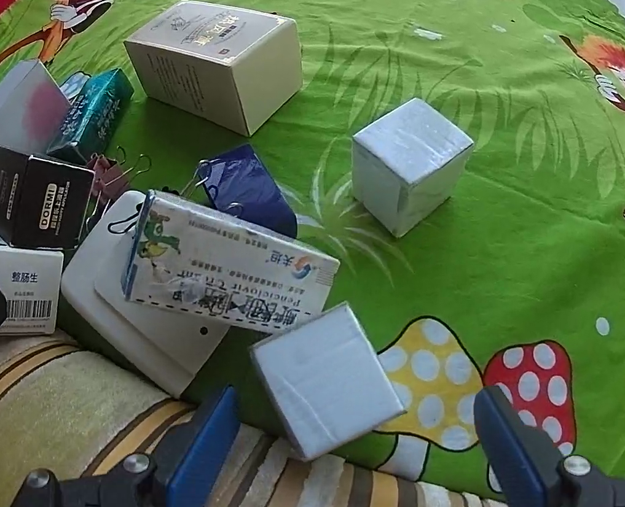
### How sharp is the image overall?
It is slightly soft, and the smaller printed text is hard to read.

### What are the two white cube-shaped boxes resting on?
The green printed cloth

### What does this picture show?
A robot gripper hovers over a bright green cartoon-print cloth scattered with small boxes, binder clips and other items, with a striped fabric along the bottom edge.

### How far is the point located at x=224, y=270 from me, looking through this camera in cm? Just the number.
12.0

